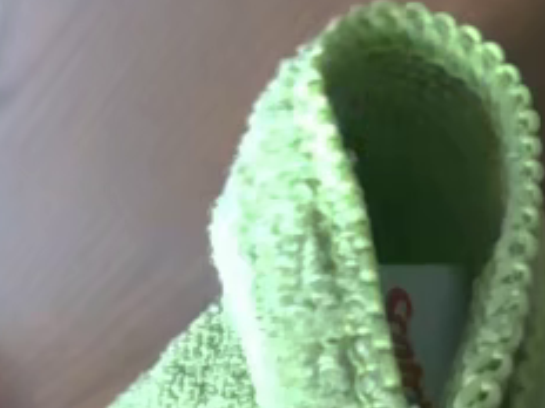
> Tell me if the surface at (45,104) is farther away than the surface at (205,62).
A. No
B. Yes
B. Yes
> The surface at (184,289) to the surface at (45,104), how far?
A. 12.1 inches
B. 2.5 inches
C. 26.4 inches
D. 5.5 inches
D. 5.5 inches
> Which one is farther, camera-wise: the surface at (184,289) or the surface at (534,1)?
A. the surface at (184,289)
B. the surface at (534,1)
A. the surface at (184,289)
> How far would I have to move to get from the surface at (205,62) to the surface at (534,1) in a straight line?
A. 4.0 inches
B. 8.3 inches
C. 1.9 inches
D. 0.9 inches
A. 4.0 inches
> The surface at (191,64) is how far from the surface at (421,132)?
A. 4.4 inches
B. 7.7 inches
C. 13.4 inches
A. 4.4 inches
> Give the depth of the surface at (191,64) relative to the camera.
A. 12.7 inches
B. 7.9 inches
B. 7.9 inches
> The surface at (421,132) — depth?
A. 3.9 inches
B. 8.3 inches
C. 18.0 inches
A. 3.9 inches
